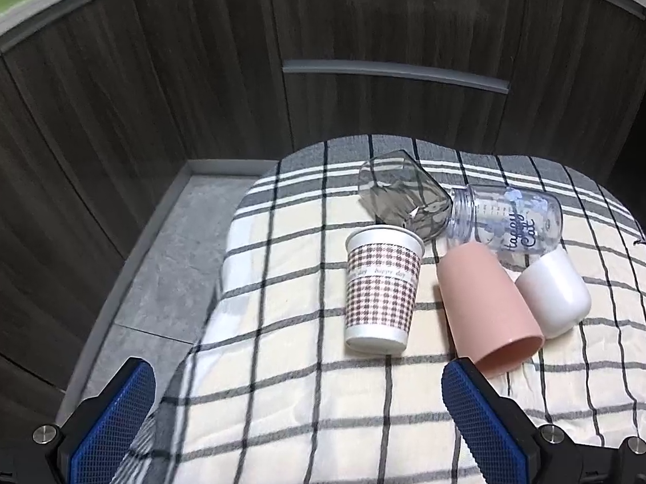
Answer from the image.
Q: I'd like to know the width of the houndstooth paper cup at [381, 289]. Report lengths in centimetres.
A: 5.8 centimetres.
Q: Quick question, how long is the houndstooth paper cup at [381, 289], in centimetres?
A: 10.8 centimetres.
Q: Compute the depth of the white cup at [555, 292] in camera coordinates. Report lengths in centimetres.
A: 24.8 centimetres.
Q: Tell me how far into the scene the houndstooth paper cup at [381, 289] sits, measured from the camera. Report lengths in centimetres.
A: 26.8 centimetres.
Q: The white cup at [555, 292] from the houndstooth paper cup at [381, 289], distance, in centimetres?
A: 16.4 centimetres.
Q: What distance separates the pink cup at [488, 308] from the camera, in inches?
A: 9.5 inches.
